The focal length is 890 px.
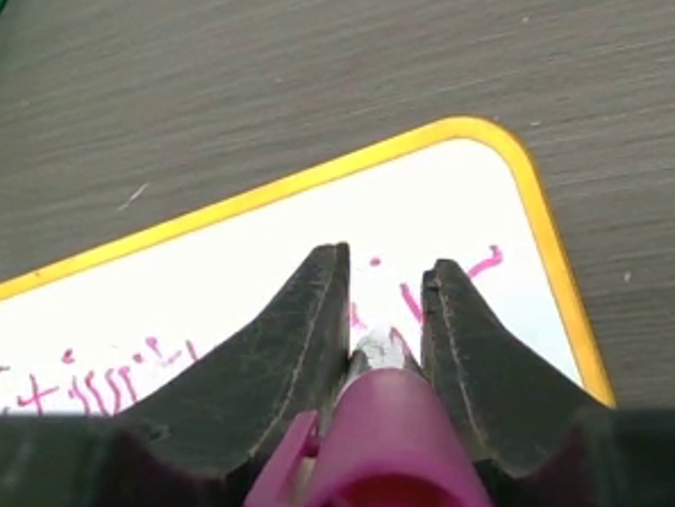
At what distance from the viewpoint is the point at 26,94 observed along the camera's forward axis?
2.166ft

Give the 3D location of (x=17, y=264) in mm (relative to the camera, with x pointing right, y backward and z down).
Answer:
(-200, -575, 6)

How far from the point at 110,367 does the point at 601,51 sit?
0.252 metres

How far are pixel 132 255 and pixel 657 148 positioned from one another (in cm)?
21.4

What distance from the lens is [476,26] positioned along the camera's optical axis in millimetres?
444

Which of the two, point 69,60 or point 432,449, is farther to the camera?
point 69,60

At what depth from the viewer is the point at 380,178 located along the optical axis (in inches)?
9.66

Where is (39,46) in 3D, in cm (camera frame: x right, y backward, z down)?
(-22.6, -68.1, -15.8)

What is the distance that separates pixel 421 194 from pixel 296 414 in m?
0.161

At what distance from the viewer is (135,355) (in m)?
0.297

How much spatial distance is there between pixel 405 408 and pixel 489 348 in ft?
0.077

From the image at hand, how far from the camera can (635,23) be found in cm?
39.1

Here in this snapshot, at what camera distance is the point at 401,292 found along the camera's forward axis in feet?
0.816

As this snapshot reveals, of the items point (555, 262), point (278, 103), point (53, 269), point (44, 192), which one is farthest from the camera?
point (44, 192)

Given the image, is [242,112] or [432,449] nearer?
[432,449]

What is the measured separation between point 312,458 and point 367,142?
0.383m

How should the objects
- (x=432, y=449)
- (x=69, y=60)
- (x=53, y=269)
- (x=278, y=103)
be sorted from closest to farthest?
(x=432, y=449)
(x=53, y=269)
(x=278, y=103)
(x=69, y=60)

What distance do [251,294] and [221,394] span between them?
184 millimetres

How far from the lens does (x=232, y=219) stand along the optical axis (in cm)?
26.9

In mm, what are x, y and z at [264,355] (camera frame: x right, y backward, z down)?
(-8, -100, 11)

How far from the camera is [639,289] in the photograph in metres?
0.341

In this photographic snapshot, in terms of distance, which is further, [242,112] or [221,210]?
[242,112]

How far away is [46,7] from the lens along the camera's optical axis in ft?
2.312
